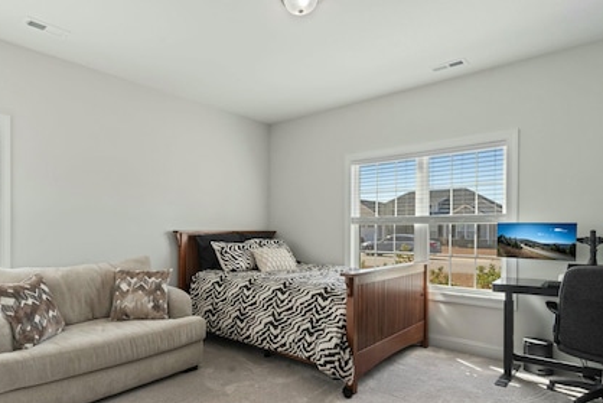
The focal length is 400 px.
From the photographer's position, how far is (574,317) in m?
2.64

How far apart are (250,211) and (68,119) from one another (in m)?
2.41

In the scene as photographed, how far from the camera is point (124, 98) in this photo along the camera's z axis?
3778mm

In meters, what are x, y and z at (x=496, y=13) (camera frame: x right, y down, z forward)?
(1.27, -1.22, 2.94)

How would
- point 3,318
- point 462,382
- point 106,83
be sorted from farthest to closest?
1. point 106,83
2. point 462,382
3. point 3,318

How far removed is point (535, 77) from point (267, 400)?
3.39 meters

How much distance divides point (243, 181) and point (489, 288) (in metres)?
2.96

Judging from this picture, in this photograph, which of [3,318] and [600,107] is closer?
[3,318]

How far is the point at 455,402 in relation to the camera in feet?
8.82

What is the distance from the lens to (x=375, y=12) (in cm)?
284

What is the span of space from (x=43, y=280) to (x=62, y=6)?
1.88m

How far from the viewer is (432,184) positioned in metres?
4.23

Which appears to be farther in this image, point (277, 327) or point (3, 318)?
point (277, 327)

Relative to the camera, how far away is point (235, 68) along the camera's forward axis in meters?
3.66

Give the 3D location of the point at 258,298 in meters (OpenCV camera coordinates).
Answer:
(-0.38, 0.85, 3.37)

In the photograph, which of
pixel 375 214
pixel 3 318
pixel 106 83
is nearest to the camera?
pixel 3 318

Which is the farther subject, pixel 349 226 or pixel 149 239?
pixel 349 226

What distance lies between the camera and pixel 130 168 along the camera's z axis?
12.4 feet

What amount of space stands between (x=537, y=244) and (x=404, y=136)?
1.61 m

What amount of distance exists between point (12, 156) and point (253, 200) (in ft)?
9.21

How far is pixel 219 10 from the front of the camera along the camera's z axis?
8.94 ft

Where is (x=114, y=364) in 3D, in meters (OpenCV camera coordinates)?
(-1.24, 1.08, 2.41)

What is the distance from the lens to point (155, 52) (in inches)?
129
